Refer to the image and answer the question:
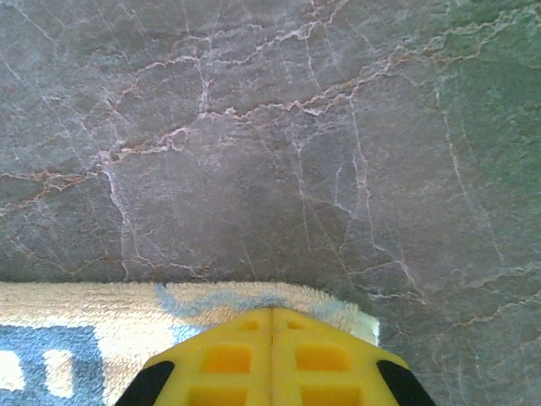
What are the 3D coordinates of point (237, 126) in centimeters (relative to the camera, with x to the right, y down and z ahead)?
(-1.0, -2.0, 8.9)

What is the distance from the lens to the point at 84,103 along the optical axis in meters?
0.092

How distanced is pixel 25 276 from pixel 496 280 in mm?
139

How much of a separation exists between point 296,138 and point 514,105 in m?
0.055

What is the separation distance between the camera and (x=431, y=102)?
0.084m

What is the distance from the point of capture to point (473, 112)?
0.083 m

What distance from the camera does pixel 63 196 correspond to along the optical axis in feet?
0.319

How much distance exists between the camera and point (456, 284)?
0.090m

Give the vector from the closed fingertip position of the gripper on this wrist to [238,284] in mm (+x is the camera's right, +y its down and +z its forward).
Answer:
(-10, -11, 2)

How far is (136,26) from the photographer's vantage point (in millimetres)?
88

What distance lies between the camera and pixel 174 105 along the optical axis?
0.295 ft

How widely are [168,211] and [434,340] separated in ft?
0.277

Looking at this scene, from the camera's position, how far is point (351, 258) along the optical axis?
9.2 cm

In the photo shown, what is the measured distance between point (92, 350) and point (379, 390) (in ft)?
0.278

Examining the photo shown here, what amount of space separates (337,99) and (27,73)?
87 millimetres

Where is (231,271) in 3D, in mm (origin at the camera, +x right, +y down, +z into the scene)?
(-12, 21, 96)

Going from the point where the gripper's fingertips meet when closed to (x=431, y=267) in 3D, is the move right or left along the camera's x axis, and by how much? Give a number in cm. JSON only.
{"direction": "right", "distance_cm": 4.3}

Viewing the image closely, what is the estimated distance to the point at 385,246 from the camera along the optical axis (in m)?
0.090

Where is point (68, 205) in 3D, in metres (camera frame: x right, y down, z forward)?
(-0.061, 0.002, 0.097)

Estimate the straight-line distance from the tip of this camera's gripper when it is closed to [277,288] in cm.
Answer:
1.0

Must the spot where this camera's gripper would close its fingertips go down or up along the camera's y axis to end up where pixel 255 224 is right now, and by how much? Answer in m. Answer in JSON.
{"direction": "up", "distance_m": 0.028}

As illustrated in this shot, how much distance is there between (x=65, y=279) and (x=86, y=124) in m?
0.048
